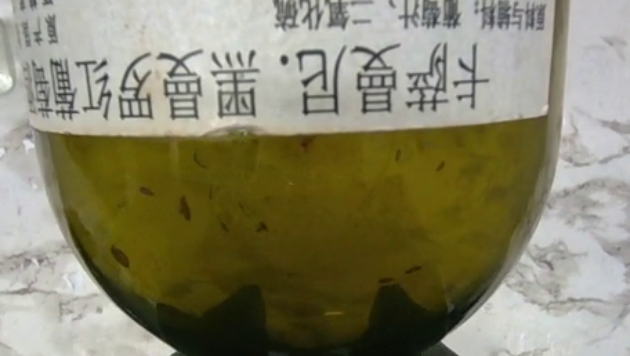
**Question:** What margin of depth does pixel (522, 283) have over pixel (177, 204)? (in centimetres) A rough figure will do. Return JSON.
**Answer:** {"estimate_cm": 28}

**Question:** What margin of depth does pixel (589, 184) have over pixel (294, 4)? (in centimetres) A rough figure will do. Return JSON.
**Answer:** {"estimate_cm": 29}

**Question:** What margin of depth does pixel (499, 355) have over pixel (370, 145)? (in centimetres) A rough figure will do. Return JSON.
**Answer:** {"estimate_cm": 29}

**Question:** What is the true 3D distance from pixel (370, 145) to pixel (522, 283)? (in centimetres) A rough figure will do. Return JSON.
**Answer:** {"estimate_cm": 32}

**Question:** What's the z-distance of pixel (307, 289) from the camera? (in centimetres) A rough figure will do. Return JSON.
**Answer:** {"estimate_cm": 8}

